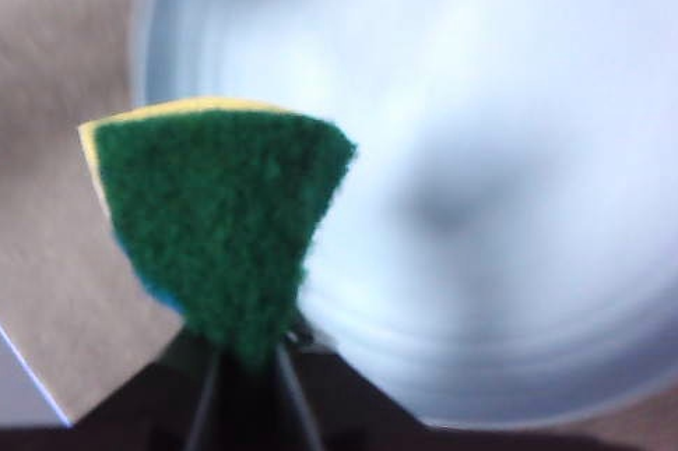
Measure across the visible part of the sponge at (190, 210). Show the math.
True size ≈ 3.8 cm
Endpoints: (92, 176), (304, 251)
Size in pixels = sqrt((304 - 92)^2 + (251 - 176)^2) = 225 px
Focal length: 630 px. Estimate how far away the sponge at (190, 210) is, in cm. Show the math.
Depth = focal length * true size / size in pixels = 630 * 3.8 / 225 = 10.6 cm
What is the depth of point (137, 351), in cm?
30.2
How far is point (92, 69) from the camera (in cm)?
36.4
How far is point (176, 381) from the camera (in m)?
0.09
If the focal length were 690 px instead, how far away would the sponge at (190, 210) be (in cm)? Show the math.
Depth = focal length * true size / size in pixels = 690 * 3.8 / 225 = 11.7 cm
